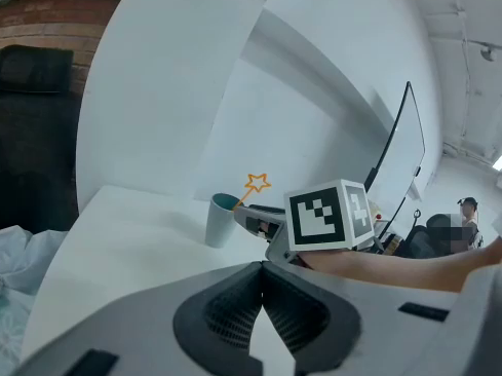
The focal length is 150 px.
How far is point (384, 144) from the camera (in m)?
1.193
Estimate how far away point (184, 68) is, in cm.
34.0
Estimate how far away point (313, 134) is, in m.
0.829
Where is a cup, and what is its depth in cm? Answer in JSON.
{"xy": [220, 225], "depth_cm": 32.6}
